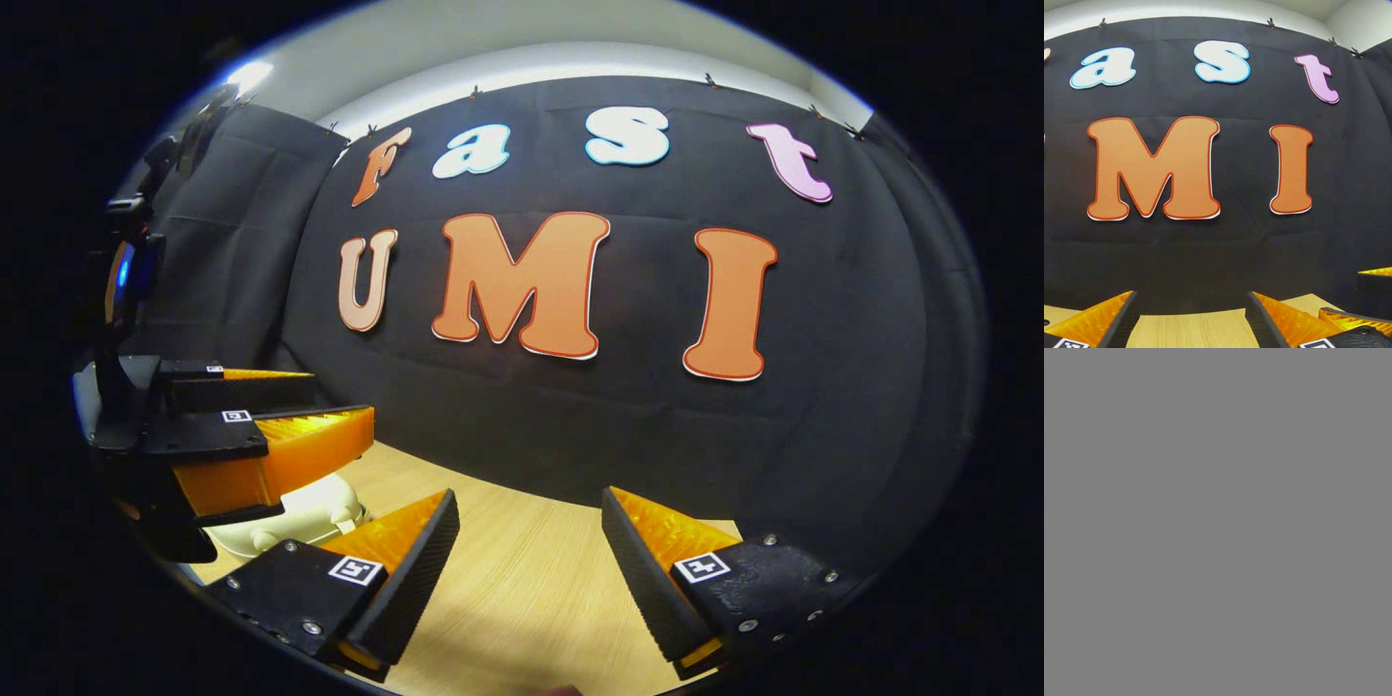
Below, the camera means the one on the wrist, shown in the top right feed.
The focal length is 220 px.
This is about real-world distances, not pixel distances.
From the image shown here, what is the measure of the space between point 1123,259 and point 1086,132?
1.621ft

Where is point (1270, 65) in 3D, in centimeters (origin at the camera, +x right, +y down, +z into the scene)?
(22.5, -51.5, 77.2)

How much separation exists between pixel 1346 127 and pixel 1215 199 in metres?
0.671

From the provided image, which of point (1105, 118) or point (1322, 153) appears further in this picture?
point (1322, 153)

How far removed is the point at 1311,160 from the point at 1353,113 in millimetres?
403

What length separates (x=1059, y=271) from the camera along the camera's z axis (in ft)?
1.750

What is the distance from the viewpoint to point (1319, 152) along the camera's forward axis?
2.498 feet

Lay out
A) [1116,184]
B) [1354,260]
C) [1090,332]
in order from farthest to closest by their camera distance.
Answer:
1. [1354,260]
2. [1116,184]
3. [1090,332]

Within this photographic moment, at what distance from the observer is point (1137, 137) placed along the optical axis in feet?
2.042

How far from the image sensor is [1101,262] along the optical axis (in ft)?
1.887

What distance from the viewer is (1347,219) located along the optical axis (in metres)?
0.759

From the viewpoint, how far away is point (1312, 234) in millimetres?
727

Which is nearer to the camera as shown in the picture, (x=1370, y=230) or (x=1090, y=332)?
(x=1090, y=332)

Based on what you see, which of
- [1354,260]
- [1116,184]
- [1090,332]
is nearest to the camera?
[1090,332]

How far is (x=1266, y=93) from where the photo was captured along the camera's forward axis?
0.748 m

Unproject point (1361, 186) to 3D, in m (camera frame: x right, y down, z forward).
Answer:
(0.626, 0.033, 0.782)

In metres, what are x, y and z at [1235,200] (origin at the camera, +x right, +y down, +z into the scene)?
(0.058, 0.095, 0.684)

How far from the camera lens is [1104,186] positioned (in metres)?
0.589

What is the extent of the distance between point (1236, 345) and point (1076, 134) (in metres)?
0.941

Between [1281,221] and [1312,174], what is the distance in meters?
0.232

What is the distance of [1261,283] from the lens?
68.9cm

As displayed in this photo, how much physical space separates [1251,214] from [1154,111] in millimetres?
494
